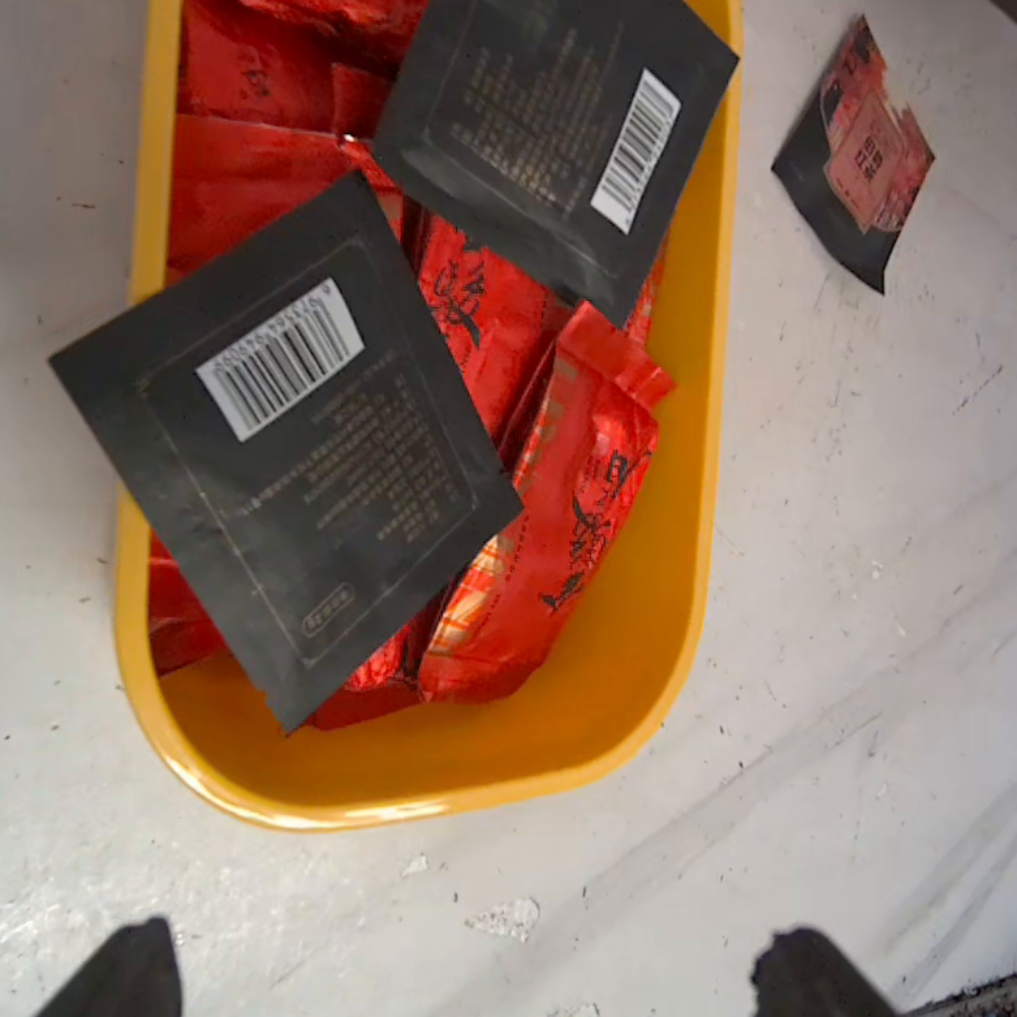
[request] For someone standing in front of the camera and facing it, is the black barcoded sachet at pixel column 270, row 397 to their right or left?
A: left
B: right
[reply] B: right
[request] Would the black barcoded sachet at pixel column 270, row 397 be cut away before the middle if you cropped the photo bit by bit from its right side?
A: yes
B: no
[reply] B: no
